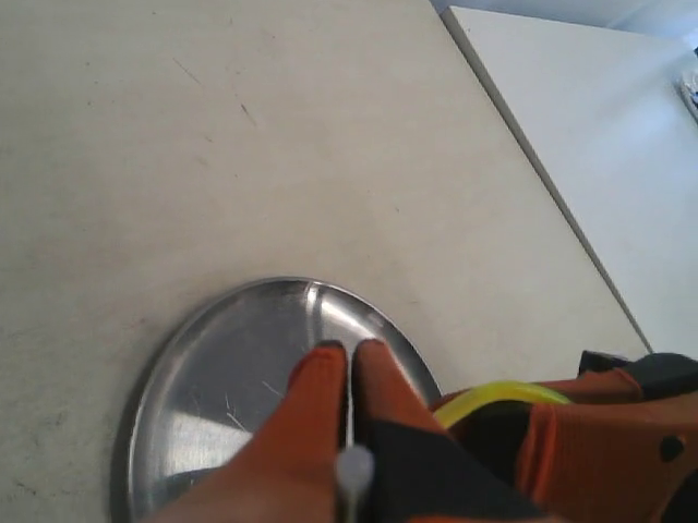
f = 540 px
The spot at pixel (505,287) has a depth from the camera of 0.605 m.
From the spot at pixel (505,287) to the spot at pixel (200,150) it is 0.363 m.
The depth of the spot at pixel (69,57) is 0.414 m.
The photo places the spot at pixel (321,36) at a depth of 0.616 m.
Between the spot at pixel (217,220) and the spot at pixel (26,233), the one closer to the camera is the spot at pixel (26,233).
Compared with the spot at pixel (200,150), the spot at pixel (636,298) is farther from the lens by 0.332 m.
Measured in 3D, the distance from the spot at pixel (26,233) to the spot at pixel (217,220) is 0.130 m.
